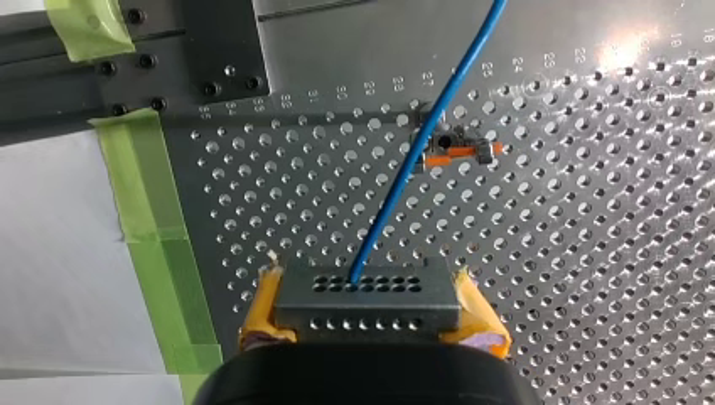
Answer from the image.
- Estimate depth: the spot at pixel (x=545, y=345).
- 39.8 centimetres.
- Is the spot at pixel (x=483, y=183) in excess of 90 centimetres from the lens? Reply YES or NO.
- NO.
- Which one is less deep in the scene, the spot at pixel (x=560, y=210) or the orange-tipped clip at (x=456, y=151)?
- The orange-tipped clip at (x=456, y=151).
